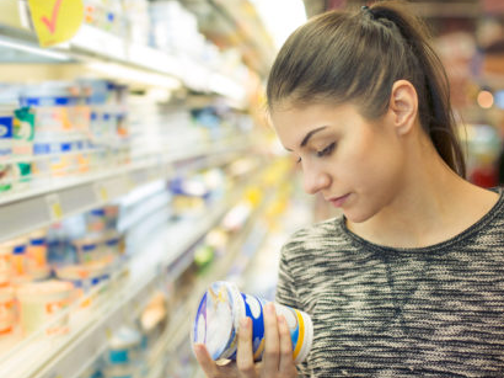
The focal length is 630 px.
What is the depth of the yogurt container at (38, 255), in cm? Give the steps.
Endpoints: (37, 232), (39, 279)
Physical size ~ 13.8 cm
Size in pixels = sqrt((39 - 37)**2 + (279 - 232)**2) = 47 px
Distance from the camera = focal length * physical size / size in pixels = 630 * 13.8 / 47 = 185.0 cm
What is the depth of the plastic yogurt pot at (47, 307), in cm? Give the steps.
Endpoints: (16, 295), (74, 295)
Physical size ~ 14.7 cm
Size in pixels = 74 - 16 = 58 px
Distance from the camera = focal length * physical size / size in pixels = 630 * 14.7 / 58 = 159.7 cm
